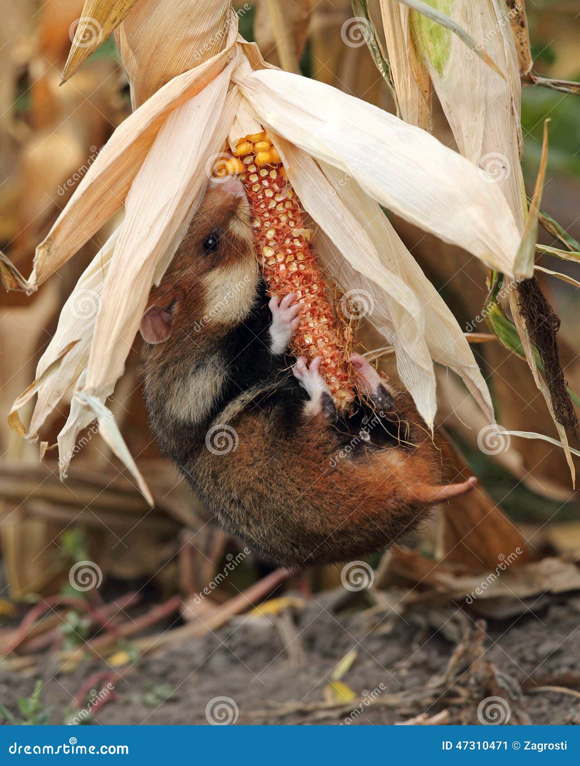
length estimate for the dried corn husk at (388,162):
13 centimeters.
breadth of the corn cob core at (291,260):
2 centimeters.
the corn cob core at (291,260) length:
13 centimeters.
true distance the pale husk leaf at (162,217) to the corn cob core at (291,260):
6 centimeters.
